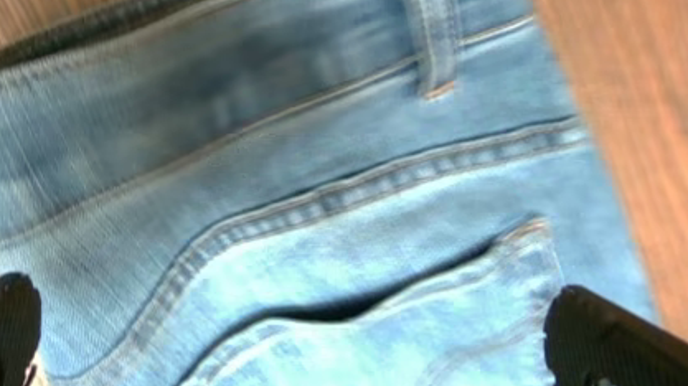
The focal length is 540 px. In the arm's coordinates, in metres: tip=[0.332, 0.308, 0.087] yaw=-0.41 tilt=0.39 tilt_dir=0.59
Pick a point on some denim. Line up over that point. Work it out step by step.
Denim: at (274, 165)
Where the gripper would land: (233, 173)
Offset right in the picture ≈ 0.015 m
Offset up in the picture ≈ 0.003 m
Picture right, in the arm's axes = (cos(yaw), sin(yaw)) = (cos(-0.41), sin(-0.41)) = (0.917, -0.399)
Picture up, in the arm's axes = (-sin(yaw), cos(yaw)) = (0.399, 0.917)
Move = offset right × picture right + offset up × picture up = 0.015 × (0.917, -0.399) + 0.003 × (0.399, 0.917) = (0.015, -0.003) m
Goal = tip + move = (0.332, 0.308) + (0.015, -0.003) = (0.347, 0.305) m
Distance to move = √(0.015² + (-0.003)²) = 0.015 m
Lined up before moving (within 0.02 m)? 0.015 < 0.02, so yes
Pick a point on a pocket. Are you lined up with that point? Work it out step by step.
Pocket: at (439, 350)
Where the gripper would land: (233, 173)
Offset right in the picture ≈ 0.084 m
Offset up in the picture ≈ -0.078 m
Picture right, in the arm's axes = (cos(yaw), sin(yaw)) = (cos(-0.41), sin(-0.41)) = (0.917, -0.399)
Picture up, in the arm's axes = (-sin(yaw), cos(yaw)) = (0.399, 0.917)
Move = offset right × picture right + offset up × picture up = 0.084 × (0.917, -0.399) + (-0.078) × (0.399, 0.917) = (0.046, -0.105) m
Goal = tip + move = (0.332, 0.308) + (0.046, -0.105) = (0.378, 0.203) m
Distance to move = √(0.046² + (-0.105)²) = 0.115 m
Lined up (within 0.02 m)? 0.115 ≥ 0.02, so no
